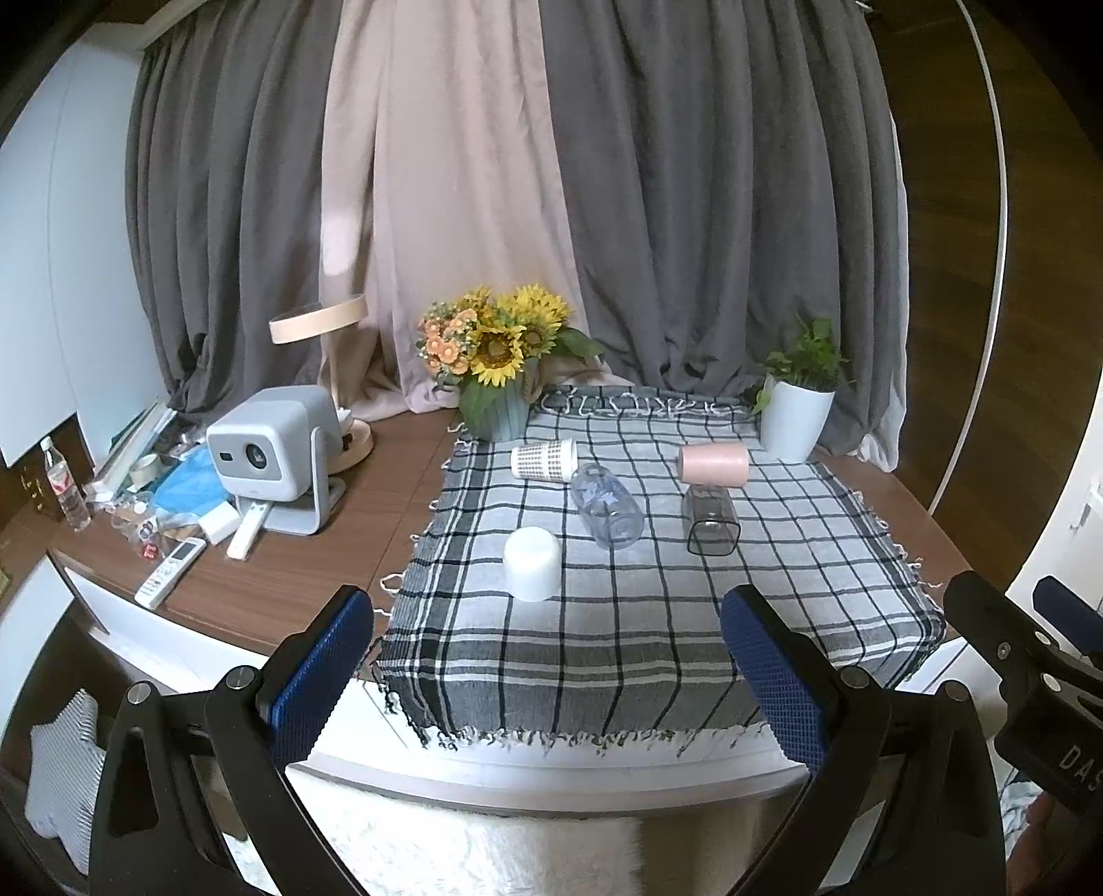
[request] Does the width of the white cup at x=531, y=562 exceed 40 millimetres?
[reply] Yes
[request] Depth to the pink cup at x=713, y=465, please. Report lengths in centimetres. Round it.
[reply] 61 centimetres
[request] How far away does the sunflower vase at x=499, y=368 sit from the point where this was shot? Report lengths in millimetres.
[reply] 612 millimetres
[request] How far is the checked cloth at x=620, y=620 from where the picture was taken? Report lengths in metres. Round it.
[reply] 0.43 metres
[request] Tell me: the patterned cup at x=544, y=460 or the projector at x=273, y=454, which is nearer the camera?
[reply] The projector
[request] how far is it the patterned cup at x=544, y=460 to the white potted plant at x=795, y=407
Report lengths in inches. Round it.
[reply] 18 inches
